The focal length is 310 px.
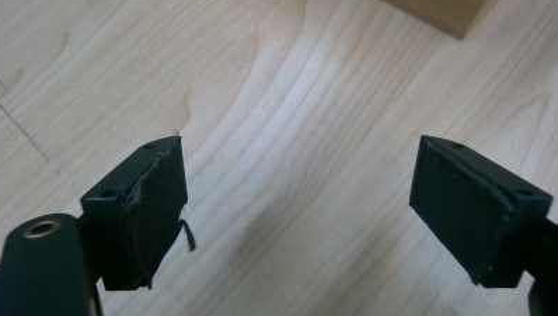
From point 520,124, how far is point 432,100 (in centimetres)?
3.6

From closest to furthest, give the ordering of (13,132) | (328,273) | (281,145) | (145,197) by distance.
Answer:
(145,197) < (328,273) < (281,145) < (13,132)

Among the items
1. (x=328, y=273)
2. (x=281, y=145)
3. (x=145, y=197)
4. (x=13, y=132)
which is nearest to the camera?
(x=145, y=197)

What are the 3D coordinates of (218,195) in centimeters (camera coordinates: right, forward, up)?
(-2.6, 13.1, -1.6)

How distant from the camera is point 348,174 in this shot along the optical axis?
5.05 inches

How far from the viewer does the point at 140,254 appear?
0.214 feet

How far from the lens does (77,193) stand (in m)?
0.139

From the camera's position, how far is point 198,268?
120 millimetres

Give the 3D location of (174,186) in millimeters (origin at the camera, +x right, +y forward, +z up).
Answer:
(-28, 83, -8)

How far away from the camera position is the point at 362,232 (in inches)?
4.66

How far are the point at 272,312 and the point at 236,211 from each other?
0.041 m

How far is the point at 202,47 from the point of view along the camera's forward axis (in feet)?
0.546

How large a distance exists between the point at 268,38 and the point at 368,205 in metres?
0.101

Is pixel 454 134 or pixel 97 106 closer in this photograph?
pixel 454 134

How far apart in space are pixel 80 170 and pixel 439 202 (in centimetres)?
15.1

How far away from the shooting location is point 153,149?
8.1cm

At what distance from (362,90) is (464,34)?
5.6cm

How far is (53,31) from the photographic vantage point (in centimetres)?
18.6

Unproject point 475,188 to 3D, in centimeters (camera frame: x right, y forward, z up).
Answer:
(4.1, 6.2, -0.6)

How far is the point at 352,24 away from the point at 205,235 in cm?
12.8

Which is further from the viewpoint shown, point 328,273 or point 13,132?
point 13,132

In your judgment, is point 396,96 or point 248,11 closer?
point 396,96

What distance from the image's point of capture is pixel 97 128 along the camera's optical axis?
0.501 feet
